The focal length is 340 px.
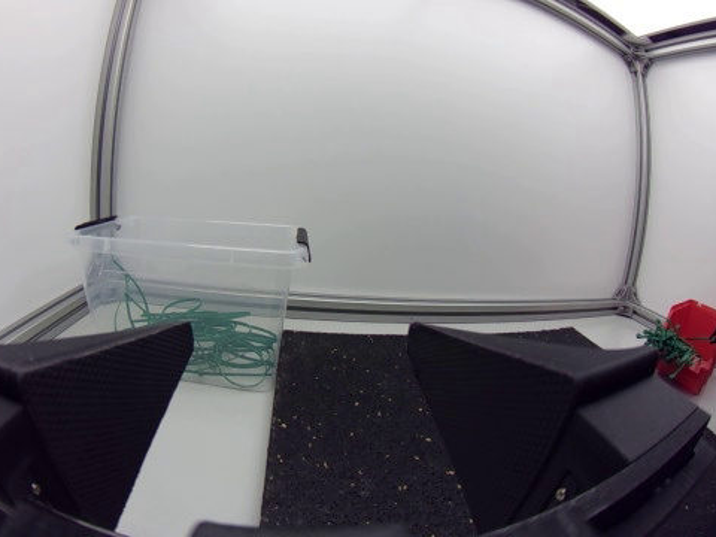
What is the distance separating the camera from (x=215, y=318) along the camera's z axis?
1.086ft

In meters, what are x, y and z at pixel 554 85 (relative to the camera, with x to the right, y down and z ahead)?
(0.491, -0.411, 0.623)

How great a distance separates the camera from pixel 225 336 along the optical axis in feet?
1.114

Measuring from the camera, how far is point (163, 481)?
0.207 metres

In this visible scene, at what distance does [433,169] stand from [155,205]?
0.542m

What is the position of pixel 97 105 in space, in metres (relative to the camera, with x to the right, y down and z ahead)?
(-0.470, -0.301, 0.432)

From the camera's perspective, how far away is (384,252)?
65.3 cm

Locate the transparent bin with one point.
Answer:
[194,284]

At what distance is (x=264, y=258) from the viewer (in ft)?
1.006

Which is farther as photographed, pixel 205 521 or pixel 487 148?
pixel 487 148

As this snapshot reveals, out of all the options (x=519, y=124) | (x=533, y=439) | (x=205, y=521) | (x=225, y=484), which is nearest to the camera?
(x=533, y=439)

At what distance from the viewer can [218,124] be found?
1.767 feet

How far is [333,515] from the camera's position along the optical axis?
0.208 m

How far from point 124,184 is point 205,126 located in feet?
0.666

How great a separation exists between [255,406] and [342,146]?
1.500ft

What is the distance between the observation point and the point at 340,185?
60.7cm

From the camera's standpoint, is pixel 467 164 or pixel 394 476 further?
pixel 467 164

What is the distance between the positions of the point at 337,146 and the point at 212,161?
23.3 centimetres
